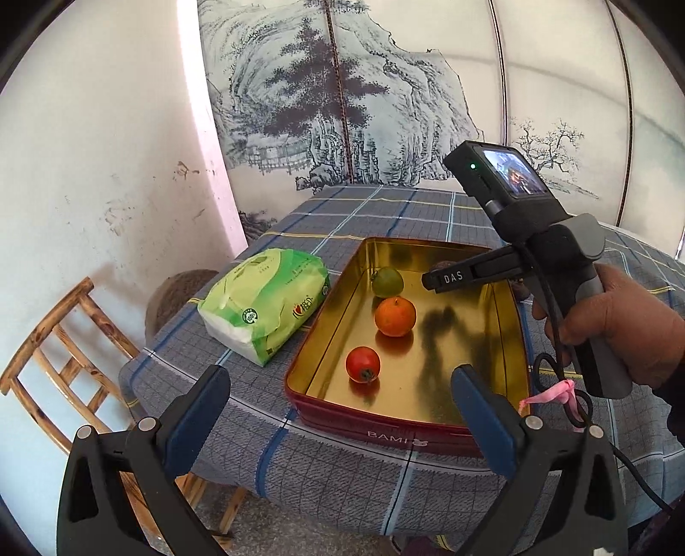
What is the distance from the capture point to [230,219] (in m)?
1.03

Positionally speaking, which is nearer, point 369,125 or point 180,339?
point 180,339

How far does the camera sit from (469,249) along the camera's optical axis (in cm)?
30.0

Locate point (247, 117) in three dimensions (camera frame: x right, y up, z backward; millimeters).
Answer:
(-324, 604, -732)

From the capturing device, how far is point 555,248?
0.363 ft

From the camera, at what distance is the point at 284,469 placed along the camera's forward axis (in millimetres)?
163

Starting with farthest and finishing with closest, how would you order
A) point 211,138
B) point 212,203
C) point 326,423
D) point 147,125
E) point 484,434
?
1. point 212,203
2. point 211,138
3. point 147,125
4. point 326,423
5. point 484,434

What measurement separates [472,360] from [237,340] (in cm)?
22.5

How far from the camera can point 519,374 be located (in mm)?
165

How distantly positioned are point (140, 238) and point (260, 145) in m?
0.52

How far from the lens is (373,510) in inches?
5.22

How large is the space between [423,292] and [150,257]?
0.87 m

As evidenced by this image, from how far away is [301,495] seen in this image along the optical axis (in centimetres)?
14.7

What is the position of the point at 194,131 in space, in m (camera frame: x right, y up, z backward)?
(-0.569, 0.616, -0.770)

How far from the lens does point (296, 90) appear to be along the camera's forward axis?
0.65m

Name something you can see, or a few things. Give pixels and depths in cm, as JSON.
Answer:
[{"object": "tin", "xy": [385, 432], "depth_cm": 15.6}]

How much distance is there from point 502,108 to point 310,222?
66.6cm

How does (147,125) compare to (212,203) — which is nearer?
(147,125)
